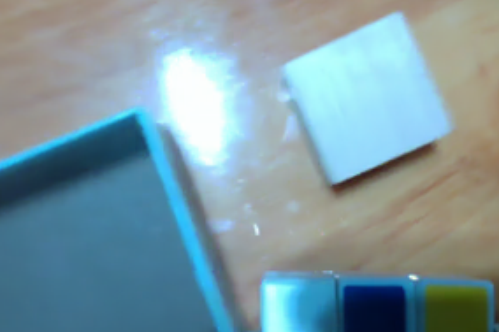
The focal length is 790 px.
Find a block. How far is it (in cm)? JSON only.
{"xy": [366, 97], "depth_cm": 29.7}
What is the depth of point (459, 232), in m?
0.345
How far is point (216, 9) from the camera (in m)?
0.350
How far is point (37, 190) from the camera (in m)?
0.343
